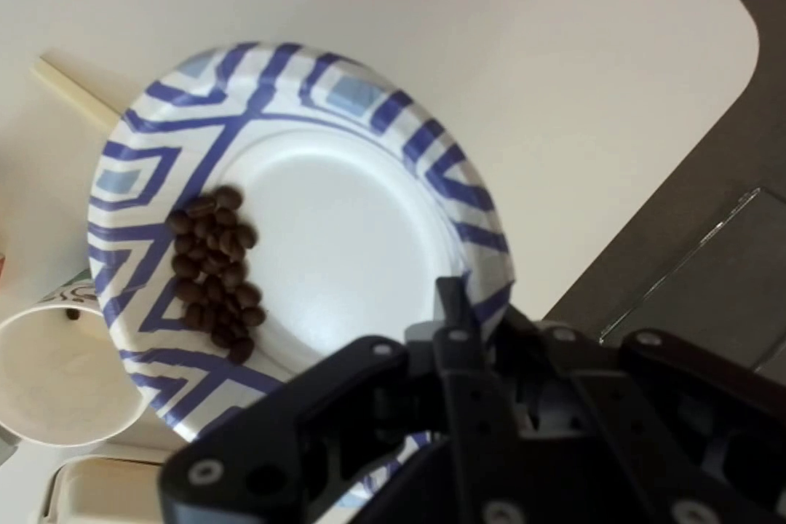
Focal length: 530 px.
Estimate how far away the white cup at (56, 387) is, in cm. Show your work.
True size: about 8.5 cm
Opposite edges: (23, 311), (82, 445)
Apparent size = sqrt((82 - 23)^2 + (445 - 311)^2) = 146 px
Depth = focal length * true size / apparent size = 530 * 8.5 / 146 = 30.9 cm
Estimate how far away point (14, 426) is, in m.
0.298
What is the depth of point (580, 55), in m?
0.416
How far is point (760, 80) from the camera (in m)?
1.304
